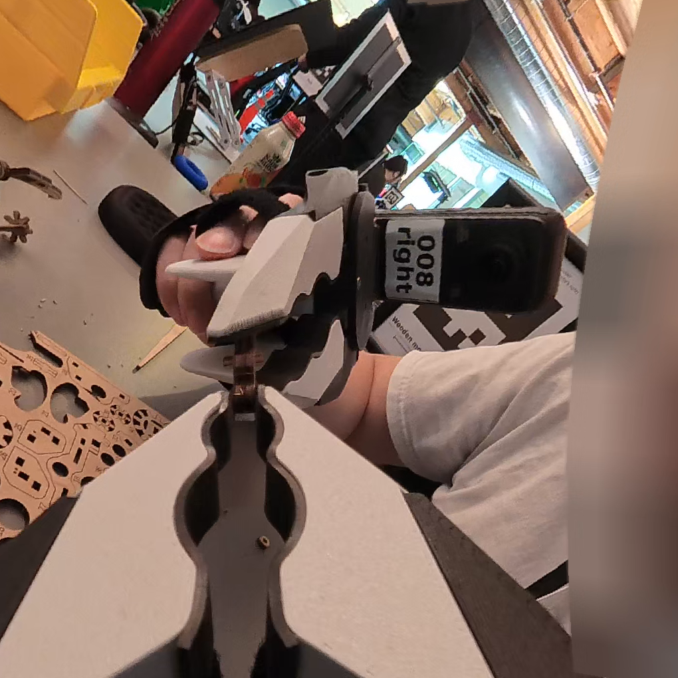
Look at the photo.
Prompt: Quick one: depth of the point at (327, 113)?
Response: 2006 mm

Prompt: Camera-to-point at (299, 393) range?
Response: 186 mm

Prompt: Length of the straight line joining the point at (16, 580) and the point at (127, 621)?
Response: 19 mm

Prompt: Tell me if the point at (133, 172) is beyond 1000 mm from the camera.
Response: no

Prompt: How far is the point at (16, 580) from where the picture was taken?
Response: 67 mm

